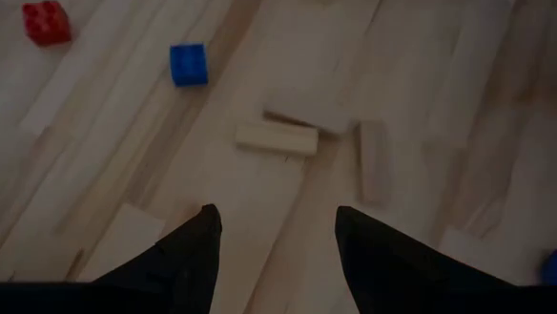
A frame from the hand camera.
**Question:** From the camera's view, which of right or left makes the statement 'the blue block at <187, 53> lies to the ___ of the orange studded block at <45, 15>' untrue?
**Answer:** Left.

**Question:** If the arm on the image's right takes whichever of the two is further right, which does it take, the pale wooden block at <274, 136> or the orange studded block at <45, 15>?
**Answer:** The pale wooden block.

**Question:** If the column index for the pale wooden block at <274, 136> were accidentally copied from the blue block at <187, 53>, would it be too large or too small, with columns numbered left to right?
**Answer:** Too small.

